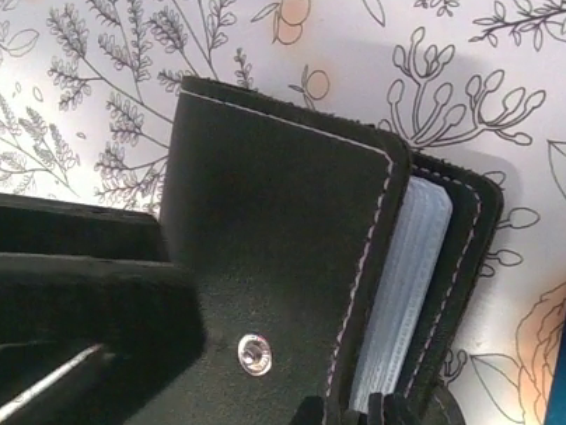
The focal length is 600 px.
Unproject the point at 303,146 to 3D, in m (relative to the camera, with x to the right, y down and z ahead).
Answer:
(0.004, -0.013, 0.118)

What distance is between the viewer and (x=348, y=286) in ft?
0.364

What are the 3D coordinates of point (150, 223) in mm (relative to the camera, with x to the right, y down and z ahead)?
(-25, 2, 120)

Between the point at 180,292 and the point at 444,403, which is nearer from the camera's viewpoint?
the point at 180,292

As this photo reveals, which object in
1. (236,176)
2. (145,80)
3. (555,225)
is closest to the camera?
(555,225)

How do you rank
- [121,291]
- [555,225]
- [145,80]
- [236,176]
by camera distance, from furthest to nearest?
1. [145,80]
2. [236,176]
3. [555,225]
4. [121,291]

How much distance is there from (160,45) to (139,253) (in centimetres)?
8.1

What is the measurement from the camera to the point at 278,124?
123 mm

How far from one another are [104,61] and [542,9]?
5.31 inches

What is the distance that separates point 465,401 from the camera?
12.3cm

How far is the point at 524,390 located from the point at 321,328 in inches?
1.68

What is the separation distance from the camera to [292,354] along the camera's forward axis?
120 mm

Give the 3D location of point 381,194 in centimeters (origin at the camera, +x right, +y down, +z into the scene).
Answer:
(1.8, -0.3, 10.6)

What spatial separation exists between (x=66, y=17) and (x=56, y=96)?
0.026 meters

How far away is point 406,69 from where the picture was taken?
128 mm

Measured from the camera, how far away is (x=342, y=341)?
112 mm

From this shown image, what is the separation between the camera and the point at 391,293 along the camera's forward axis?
0.112 meters

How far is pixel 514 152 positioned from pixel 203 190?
0.067m

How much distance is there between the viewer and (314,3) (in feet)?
0.466

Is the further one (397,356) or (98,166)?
(98,166)

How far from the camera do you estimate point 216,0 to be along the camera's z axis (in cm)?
16.2

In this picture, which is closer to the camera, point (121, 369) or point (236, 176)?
point (121, 369)
